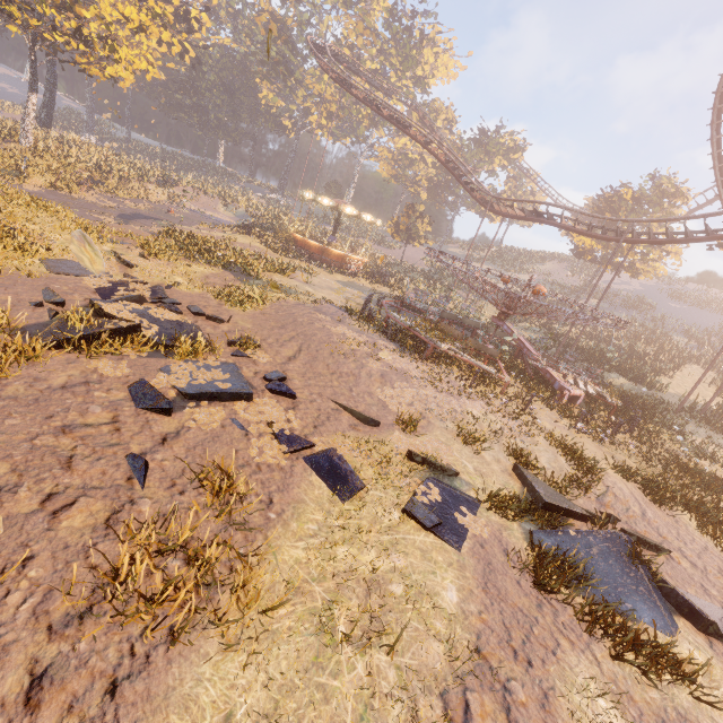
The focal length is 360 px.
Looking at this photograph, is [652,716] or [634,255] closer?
[652,716]

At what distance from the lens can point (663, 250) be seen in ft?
128

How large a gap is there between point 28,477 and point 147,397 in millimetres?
2219

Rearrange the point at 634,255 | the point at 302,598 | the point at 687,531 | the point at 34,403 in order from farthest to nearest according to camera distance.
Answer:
the point at 634,255
the point at 687,531
the point at 34,403
the point at 302,598

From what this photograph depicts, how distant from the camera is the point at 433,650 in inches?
167

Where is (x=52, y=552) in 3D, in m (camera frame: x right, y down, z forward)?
(-3.23, 2.00, 3.78)

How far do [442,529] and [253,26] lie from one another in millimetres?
92401

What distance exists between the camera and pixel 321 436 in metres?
7.45

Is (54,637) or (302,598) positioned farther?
(302,598)

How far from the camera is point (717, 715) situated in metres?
4.74

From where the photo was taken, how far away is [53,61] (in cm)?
3547

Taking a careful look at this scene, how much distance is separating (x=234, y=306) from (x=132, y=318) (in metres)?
4.05

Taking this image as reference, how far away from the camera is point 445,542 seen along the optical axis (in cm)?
590

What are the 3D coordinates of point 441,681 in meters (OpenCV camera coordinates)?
(0.87, 3.50, 3.95)

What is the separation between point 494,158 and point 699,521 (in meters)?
58.4

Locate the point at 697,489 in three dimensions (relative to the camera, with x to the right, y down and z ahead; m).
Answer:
(10.22, 3.90, 10.99)

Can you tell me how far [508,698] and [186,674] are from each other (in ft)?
11.3

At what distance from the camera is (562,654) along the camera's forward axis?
4.77 m

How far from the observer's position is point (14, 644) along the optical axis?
305 cm

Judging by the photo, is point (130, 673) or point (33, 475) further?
point (33, 475)

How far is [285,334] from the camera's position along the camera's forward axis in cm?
1209

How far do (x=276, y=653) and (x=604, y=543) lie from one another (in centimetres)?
648

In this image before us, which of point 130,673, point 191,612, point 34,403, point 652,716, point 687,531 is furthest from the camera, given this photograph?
point 687,531
